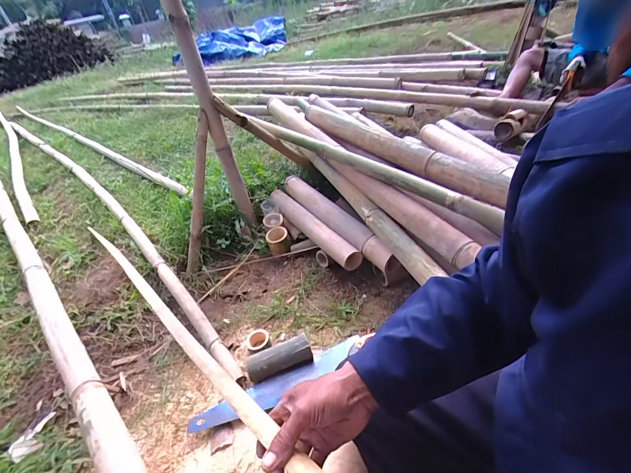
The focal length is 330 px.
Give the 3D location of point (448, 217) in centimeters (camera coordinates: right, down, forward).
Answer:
(32.8, -4.7, 80.5)

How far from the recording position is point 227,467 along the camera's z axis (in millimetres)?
665

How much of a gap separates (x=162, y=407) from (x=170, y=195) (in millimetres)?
902

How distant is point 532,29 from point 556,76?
0.266 metres

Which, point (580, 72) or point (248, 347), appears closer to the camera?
point (248, 347)

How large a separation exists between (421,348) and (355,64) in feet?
7.795

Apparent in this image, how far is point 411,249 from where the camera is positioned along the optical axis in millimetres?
832

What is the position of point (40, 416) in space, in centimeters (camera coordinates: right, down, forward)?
(-70.7, 46.5, 84.1)

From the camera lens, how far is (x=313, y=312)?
3.191ft

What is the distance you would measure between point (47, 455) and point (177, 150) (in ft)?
5.309

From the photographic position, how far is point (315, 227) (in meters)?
1.080

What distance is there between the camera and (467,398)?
0.438m

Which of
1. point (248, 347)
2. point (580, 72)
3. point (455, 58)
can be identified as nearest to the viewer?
point (248, 347)

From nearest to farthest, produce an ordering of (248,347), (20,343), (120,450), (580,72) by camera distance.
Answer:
(120,450) → (248,347) → (20,343) → (580,72)

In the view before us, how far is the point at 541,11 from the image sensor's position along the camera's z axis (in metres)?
1.533

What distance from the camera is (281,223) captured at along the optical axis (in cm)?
124.7

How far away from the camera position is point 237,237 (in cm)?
127.1

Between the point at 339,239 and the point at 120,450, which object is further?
the point at 339,239

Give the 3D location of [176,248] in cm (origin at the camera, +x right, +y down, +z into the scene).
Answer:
(-52.2, 4.7, 122.4)

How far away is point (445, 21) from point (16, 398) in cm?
294.1

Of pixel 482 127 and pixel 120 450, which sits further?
pixel 482 127

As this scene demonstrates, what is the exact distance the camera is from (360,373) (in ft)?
1.200

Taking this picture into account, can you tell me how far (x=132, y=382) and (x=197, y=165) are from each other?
0.682 m
